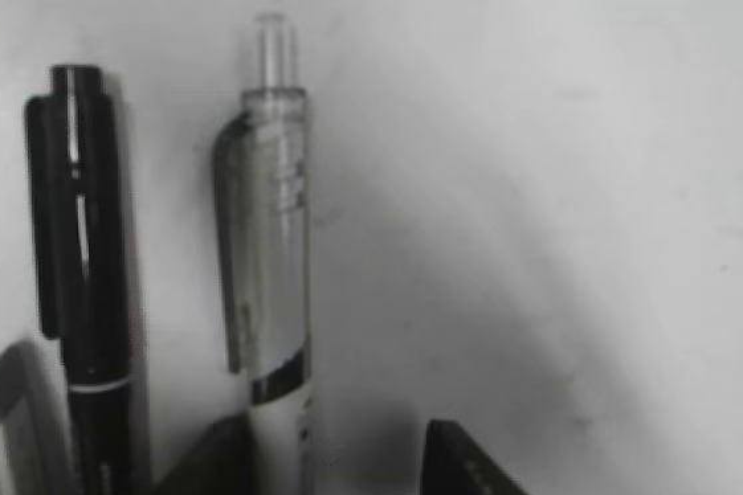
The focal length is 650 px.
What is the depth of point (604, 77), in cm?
11.9
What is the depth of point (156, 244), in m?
0.113
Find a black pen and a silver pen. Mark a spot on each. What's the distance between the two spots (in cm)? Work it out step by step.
Black pen: at (86, 305), depth: about 10.3 cm
Silver pen: at (273, 330), depth: about 11.2 cm
Gap in the image plane: about 2.9 cm
Depth gap = 11.2 - 10.3 = 0.9 cm
Total distance = sqrt(gap in the image plane^2 + depth gap^2) = sqrt(2.9^2 + 0.9^2) = 3.0 cm
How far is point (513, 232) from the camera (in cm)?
12.4
